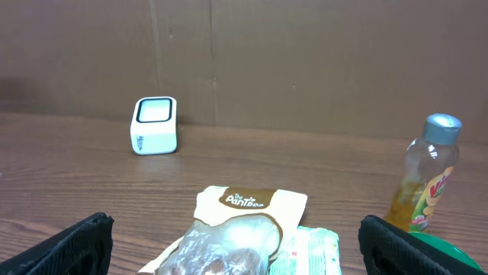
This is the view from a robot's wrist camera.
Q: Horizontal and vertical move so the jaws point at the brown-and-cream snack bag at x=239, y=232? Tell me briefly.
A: Approximately 0.3 cm left and 13.9 cm down.
